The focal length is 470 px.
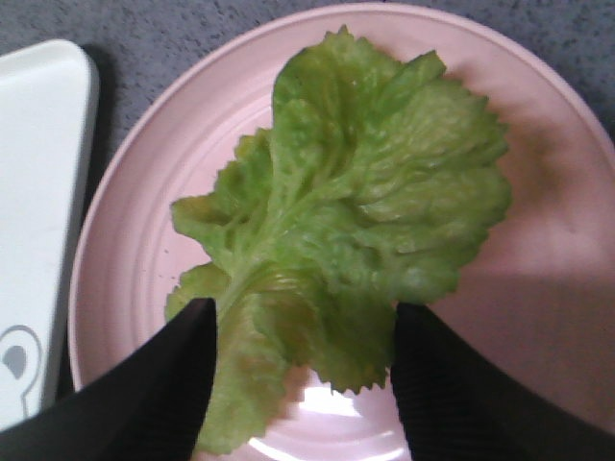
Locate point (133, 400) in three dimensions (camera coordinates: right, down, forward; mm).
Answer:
(-27, 28, 73)

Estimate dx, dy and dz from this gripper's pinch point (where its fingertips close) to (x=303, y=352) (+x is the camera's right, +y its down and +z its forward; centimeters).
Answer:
(-0.2, 1.5, 3.7)

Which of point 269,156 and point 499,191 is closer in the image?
point 499,191

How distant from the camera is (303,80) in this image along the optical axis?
0.177 meters

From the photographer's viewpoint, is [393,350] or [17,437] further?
[393,350]

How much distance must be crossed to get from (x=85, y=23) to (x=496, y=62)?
0.235 metres

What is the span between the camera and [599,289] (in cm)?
13.3

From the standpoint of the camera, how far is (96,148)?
25.0 centimetres

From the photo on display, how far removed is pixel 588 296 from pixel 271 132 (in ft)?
0.386

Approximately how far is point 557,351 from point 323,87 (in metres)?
0.116

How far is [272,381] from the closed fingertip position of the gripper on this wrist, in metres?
0.054

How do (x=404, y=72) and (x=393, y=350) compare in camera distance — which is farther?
(x=404, y=72)

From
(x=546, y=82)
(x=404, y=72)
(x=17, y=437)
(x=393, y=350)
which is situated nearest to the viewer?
(x=17, y=437)

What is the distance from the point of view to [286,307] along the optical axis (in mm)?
160

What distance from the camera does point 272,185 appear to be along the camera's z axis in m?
0.178

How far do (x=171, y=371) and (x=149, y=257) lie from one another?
0.445 ft

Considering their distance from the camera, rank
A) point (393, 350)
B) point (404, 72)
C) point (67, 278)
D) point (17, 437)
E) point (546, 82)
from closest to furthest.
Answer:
point (17, 437)
point (393, 350)
point (546, 82)
point (404, 72)
point (67, 278)

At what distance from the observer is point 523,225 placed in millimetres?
152

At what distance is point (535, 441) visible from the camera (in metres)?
0.064

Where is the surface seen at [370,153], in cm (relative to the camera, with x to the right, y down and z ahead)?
(2.2, -2.2, 16.8)

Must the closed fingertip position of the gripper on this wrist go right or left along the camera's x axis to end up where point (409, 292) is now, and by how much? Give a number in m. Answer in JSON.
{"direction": "right", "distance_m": 0.031}

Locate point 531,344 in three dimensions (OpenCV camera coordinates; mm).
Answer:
(69, 39, 148)

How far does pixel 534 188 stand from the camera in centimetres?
15.0

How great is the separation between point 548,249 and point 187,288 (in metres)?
0.122

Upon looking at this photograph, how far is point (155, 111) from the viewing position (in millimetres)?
208

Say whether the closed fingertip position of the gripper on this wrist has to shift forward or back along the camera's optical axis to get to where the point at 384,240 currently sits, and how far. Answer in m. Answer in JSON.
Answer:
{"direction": "forward", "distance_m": 0.034}
